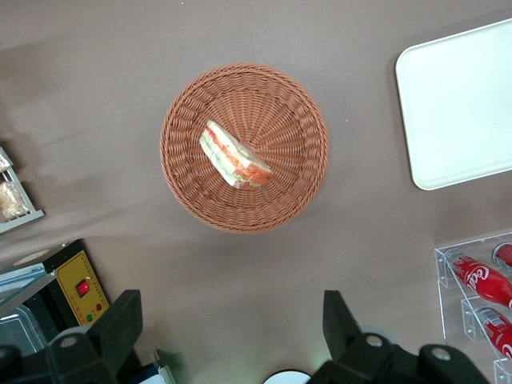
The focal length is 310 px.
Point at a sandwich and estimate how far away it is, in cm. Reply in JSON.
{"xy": [234, 156], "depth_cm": 48.5}
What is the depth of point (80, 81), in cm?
56.8
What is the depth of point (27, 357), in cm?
10.5
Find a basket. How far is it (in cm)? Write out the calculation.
Location: (288, 112)
Endpoints: (160, 148), (328, 148)
Size in pixels = 328 - 160 = 168 px
True size ~ 29.1 cm
Depth = focal length * true size / size in pixels = 310 * 29.1 / 168 = 53.7 cm
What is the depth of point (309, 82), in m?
0.564
